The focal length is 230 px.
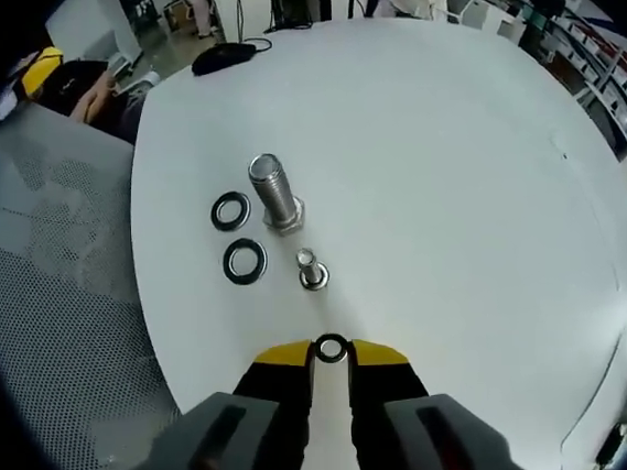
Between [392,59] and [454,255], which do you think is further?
[392,59]

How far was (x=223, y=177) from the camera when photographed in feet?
0.66

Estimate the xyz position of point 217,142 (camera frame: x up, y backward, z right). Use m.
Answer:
(0.099, -0.220, -0.103)

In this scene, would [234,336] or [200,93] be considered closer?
[234,336]

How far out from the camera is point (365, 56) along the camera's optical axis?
0.871 feet

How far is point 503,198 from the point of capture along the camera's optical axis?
172 mm

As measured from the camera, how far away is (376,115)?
21.5 cm

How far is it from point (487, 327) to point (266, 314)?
17.5 cm

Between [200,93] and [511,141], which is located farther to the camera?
[200,93]

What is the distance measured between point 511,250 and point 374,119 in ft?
0.62

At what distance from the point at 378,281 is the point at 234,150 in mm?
181

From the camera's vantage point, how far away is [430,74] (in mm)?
246

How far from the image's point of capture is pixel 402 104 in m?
0.22

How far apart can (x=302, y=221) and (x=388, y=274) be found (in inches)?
2.93

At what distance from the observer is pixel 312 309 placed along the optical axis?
0.513 ft

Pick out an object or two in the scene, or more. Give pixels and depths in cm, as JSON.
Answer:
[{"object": "round white counter", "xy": [451, 177], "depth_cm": 18.3}]

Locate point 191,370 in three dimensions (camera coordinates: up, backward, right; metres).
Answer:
(-0.108, -0.145, -0.100)

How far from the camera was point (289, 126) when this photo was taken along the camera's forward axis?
0.712 ft
